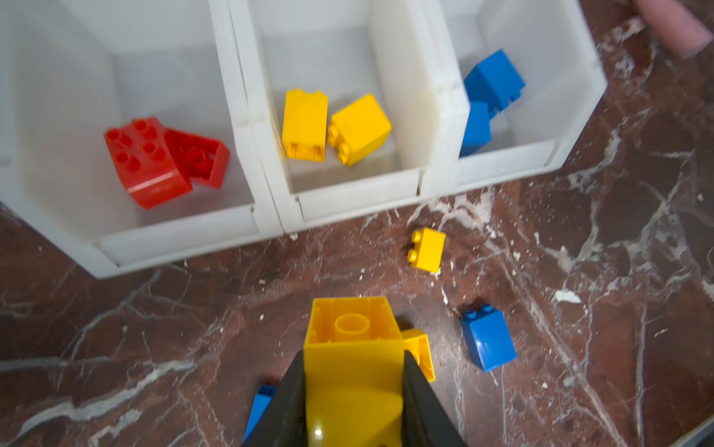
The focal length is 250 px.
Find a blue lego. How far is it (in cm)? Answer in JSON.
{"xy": [489, 342], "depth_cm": 20.7}
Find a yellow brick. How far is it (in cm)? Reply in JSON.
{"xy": [425, 256], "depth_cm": 20.9}
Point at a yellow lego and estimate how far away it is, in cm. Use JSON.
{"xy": [306, 106], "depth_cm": 19.1}
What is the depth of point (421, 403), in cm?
6.8
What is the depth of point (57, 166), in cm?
14.2
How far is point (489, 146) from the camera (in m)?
0.246
